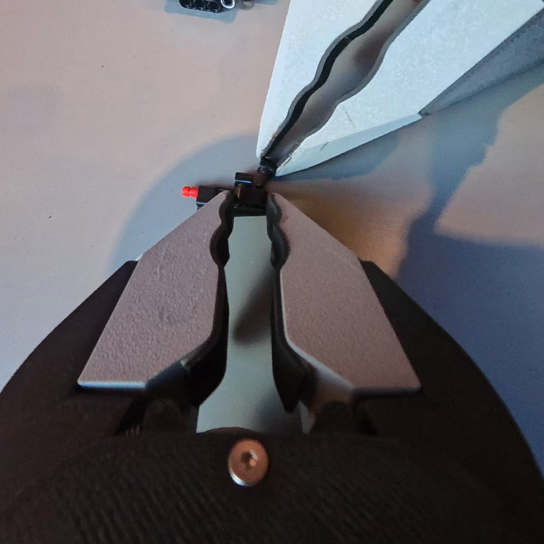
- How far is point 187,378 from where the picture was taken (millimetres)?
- 70 mm
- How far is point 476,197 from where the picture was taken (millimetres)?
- 158 mm
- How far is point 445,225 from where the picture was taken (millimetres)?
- 156 mm
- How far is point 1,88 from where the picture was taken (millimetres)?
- 154 mm
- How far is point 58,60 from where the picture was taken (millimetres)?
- 157 mm
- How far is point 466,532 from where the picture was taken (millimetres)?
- 50 mm
